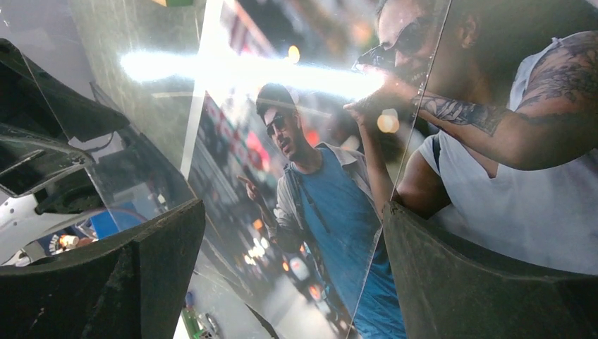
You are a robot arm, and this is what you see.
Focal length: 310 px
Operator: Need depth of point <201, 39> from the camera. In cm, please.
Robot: ~22.9 cm
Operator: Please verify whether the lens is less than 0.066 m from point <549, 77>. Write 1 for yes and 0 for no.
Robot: 0
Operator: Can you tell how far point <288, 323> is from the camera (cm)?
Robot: ~30.5 cm
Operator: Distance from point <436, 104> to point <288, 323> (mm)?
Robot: ~269 mm
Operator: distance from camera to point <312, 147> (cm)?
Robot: ~17.9 cm
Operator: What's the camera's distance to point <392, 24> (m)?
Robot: ~0.116 m
